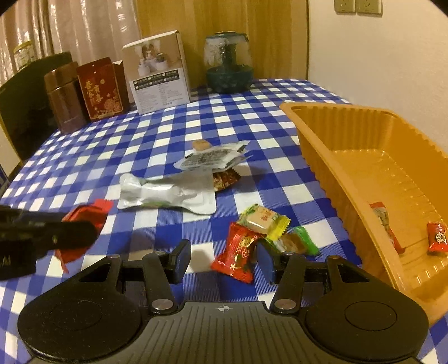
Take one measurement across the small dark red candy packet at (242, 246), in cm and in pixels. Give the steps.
Physical span ≈ 3.9 cm
Opposite edges: (230, 275), (250, 230)
Apparent span = √((250 − 230)² + (275 − 230)²) = 49 px
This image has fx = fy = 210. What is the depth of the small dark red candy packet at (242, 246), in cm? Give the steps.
Distance = focal length × physical span ÷ apparent span = 210 × 3.9 ÷ 49 = 16.7 cm
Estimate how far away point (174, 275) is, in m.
0.089
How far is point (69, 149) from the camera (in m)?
0.380
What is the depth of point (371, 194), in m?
0.204
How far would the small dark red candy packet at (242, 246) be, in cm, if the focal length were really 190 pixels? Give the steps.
Distance = focal length × physical span ÷ apparent span = 190 × 3.9 ÷ 49 = 15.1 cm
